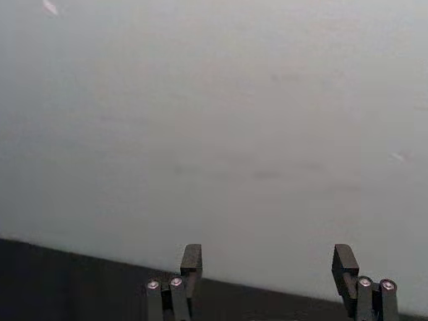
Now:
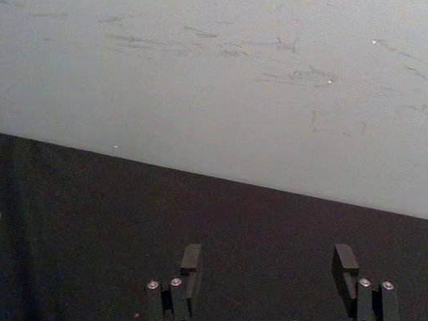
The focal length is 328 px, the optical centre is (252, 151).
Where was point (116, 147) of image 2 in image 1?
[162, 260]
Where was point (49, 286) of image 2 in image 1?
out of view
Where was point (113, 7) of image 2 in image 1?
[158, 143]
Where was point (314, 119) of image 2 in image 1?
[348, 229]
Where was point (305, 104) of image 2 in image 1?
[337, 216]
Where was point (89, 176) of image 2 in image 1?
[139, 295]
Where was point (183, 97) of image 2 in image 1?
[222, 214]
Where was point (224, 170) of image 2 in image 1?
[264, 279]
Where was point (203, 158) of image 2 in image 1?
[244, 269]
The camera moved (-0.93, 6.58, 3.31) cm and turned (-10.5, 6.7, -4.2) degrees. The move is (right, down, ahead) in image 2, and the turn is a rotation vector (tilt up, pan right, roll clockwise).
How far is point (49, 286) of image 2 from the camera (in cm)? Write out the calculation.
Match in image 1: out of view, so can't triangulate
Depth ~ 25.8 cm
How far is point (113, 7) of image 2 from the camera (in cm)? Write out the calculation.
Match in image 1: (158, 143)
Lens distortion: small
Corrected for the turn = (158, 143) rotated by (10.5, -6.7, 4.2) degrees = (115, 71)
Shift in y = 71 - 7 = 64 px
Pixels from centre = 71 - 151 = -80 px
Depth = (focal length * move down - pixels from centre * move ahead) / shift = (328 * 6.58 - (-80) * 3.31) / 64 = (2158.24 - (-264.8)) / 64 = 2423.04 / 64 = 37.9 cm
